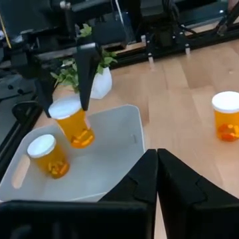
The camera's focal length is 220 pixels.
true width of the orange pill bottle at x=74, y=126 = 3.7 cm
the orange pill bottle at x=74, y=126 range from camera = 29.3 cm
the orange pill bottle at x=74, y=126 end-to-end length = 7.6 cm
